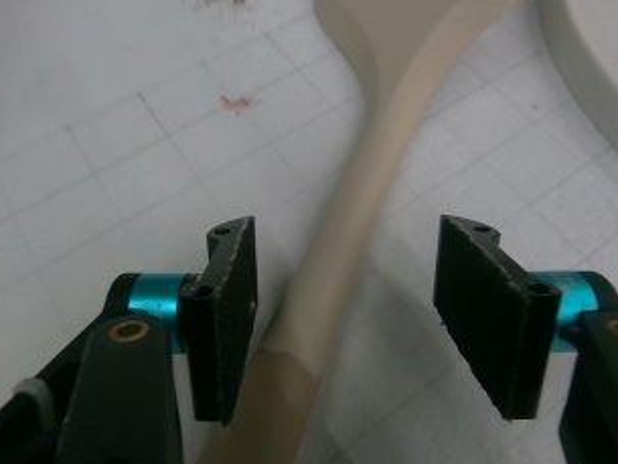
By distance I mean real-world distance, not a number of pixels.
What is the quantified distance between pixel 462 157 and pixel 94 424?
116mm

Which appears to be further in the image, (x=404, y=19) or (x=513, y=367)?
(x=404, y=19)

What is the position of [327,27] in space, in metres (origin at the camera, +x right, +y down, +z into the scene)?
(0.006, -0.071, 0.152)

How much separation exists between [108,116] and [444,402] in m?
0.125

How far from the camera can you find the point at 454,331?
9.3cm

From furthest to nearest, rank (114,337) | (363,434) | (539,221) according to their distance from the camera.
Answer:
1. (539,221)
2. (363,434)
3. (114,337)

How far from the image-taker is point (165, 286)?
0.074 metres

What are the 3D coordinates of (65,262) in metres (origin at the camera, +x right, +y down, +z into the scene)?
(-0.064, 0.008, 0.114)

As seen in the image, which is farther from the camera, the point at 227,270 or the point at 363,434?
the point at 363,434

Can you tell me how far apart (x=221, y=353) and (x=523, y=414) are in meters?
0.050

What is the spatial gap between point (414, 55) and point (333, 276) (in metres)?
0.068

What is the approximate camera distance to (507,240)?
0.390 feet

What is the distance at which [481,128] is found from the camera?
13.5cm

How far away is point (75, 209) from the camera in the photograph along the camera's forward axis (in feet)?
0.398

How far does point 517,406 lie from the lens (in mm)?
71

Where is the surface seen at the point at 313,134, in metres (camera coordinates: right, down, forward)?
(0.001, -0.029, 0.133)

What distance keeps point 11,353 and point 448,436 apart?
104mm

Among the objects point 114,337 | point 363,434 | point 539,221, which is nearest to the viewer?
point 114,337

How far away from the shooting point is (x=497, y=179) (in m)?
0.127

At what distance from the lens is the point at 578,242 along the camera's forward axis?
0.389 ft

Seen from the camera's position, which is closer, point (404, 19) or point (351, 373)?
point (351, 373)

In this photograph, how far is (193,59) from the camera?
146 mm

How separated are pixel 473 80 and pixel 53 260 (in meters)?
0.136
